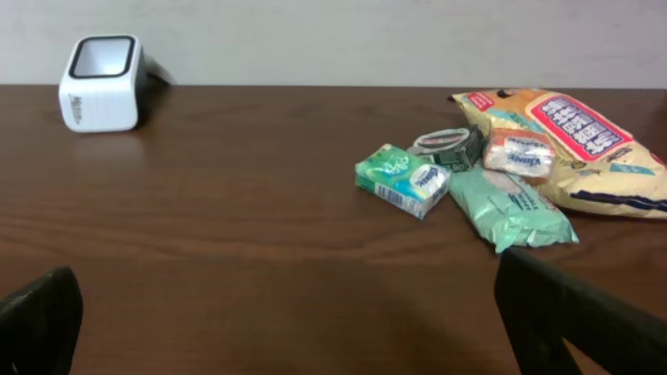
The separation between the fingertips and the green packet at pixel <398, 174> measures 30.0 centimeters.
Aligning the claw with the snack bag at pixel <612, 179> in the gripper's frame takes 27.0 centimeters to the right and 8.9 centimeters down.
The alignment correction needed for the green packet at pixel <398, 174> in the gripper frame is 10.8 centimeters to the right and 10.7 centimeters down.
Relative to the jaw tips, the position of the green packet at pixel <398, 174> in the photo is higher.
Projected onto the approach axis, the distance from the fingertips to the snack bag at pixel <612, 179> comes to 21.7 centimeters.
